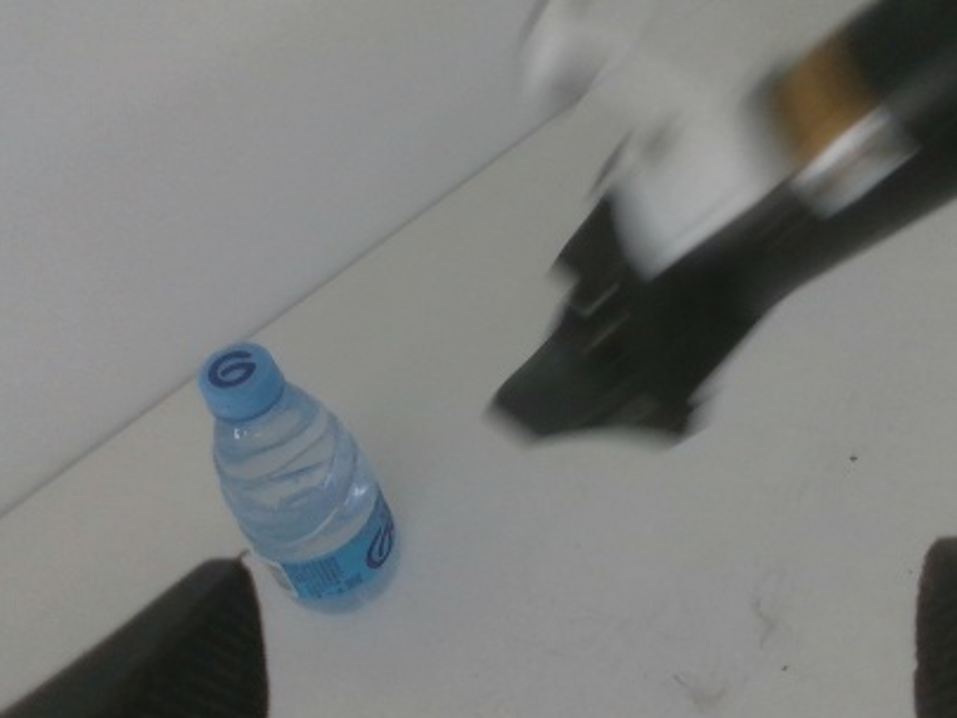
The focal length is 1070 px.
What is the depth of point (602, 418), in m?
0.32
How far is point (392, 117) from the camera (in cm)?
68.7
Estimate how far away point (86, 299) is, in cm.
60.1
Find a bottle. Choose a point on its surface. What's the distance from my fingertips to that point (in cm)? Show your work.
Where the fingertips would meet: at (599, 616), depth: about 11.9 cm
Bottle: at (302, 484), depth: about 47.1 cm
Forward = object depth - fingertip depth = 47.1 - 11.9 = 35.2 cm
Right of the fingertips: about -12.0 cm
Down from the fingertips: about 2.7 cm
Distance = sqrt(forward^2 + right^2 + down^2) = sqrt(35.2^2 + (-12.0)^2 + 2.7^2) = 37.3 cm
